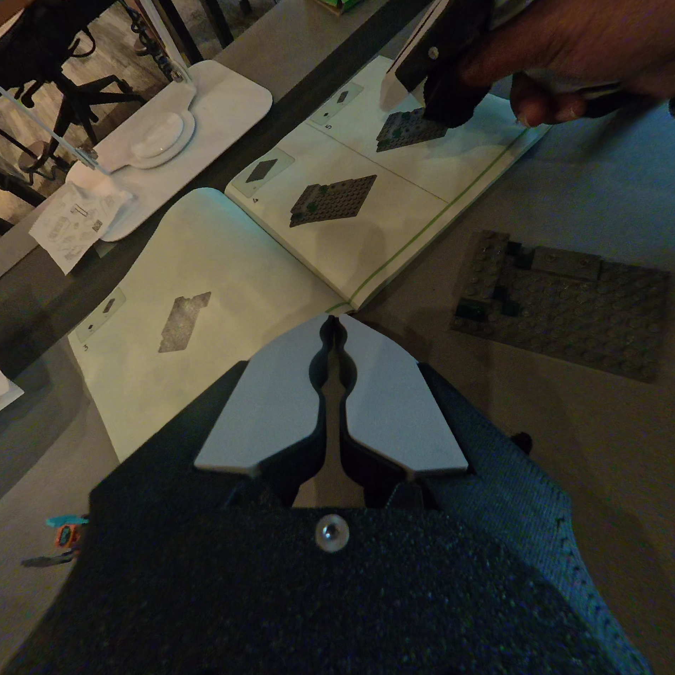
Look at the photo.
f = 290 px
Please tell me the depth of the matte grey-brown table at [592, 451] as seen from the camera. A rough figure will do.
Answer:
Approximately 14 centimeters.
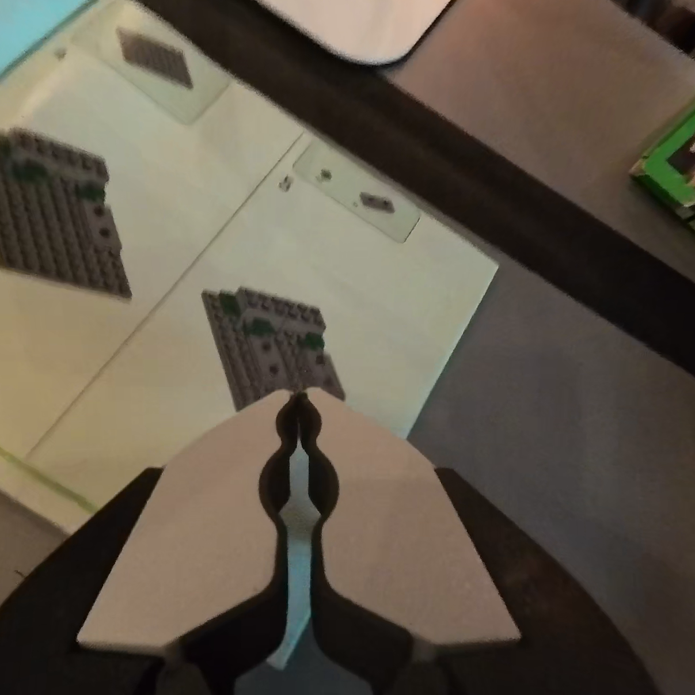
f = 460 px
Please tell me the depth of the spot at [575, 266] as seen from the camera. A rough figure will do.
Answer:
Approximately 23 centimeters.
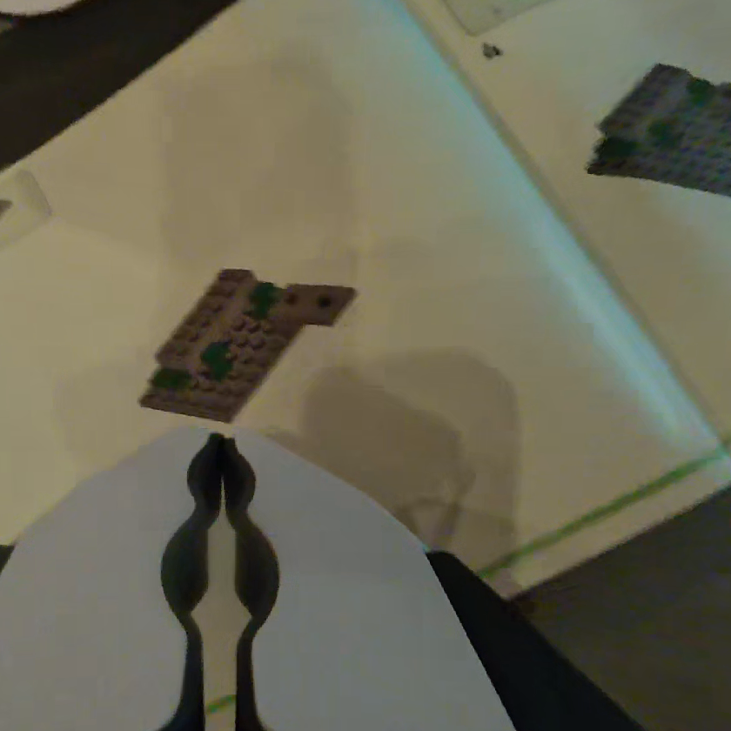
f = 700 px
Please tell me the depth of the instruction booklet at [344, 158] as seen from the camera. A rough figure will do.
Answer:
Approximately 20 centimeters.
